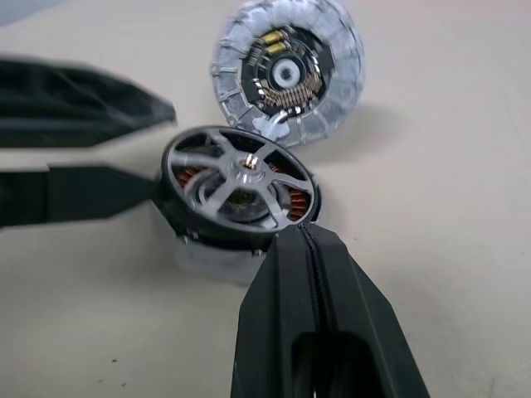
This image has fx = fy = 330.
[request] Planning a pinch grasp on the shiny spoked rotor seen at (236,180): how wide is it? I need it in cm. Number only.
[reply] 8.7
